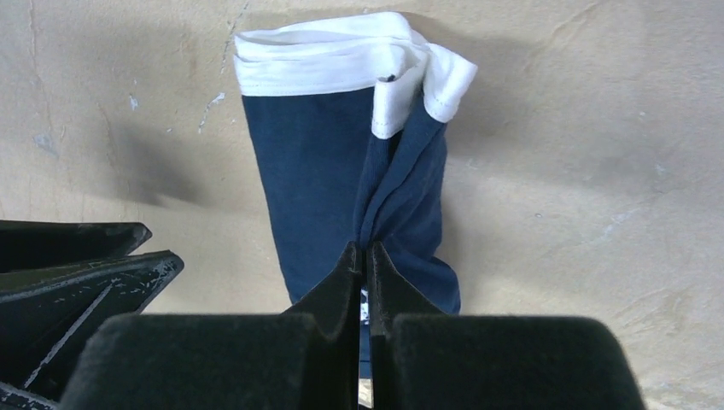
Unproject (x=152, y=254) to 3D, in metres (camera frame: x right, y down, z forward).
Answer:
(-0.112, 0.022, 0.190)

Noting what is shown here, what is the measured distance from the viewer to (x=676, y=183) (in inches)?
6.34

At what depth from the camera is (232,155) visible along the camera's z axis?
0.207 metres

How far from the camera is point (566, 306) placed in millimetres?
211

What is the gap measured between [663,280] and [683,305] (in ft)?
0.069

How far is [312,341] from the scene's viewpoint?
0.122 feet

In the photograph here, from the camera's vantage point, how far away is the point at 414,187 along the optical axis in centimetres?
13.6

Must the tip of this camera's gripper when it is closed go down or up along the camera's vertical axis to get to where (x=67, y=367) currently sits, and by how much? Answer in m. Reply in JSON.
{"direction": "down", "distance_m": 0.056}

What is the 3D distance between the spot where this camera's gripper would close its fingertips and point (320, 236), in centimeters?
7.0

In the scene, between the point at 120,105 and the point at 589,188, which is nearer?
the point at 589,188

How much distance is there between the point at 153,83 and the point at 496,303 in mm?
228

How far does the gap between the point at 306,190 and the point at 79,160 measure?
159 mm

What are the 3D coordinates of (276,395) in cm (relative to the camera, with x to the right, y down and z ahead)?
(-0.8, 1.5, 3.1)

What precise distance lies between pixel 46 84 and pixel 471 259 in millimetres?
261

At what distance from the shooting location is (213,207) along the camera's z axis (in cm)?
23.1

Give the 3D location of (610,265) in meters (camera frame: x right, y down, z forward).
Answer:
(0.125, 0.028, 0.190)

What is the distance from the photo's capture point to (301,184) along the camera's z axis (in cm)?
19.8

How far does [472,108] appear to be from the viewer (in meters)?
0.164

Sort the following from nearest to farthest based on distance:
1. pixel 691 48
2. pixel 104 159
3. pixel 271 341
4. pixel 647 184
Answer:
1. pixel 271 341
2. pixel 691 48
3. pixel 647 184
4. pixel 104 159

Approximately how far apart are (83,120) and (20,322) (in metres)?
0.124

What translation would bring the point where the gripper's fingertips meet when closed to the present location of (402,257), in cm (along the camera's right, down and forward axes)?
(1.6, 0.5, 1.1)

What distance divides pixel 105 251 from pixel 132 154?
0.196ft

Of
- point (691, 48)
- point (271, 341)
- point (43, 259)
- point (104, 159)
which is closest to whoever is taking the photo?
point (271, 341)

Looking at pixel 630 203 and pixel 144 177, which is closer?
pixel 630 203

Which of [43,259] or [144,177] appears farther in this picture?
[144,177]

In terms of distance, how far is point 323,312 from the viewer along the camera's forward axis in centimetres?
7.9

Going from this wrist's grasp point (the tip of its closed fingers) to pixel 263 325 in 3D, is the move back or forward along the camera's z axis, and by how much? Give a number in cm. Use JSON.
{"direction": "back", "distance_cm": 11.6}
